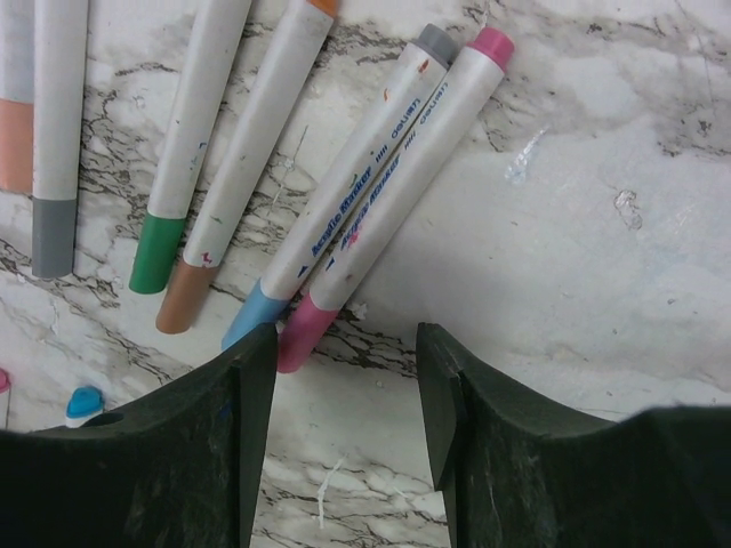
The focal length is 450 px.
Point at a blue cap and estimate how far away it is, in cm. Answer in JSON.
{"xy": [87, 400], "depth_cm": 18.1}
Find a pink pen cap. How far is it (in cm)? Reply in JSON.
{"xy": [308, 324], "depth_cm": 14.9}
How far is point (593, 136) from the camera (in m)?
0.125
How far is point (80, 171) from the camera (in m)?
0.156
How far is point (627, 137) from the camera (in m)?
0.123
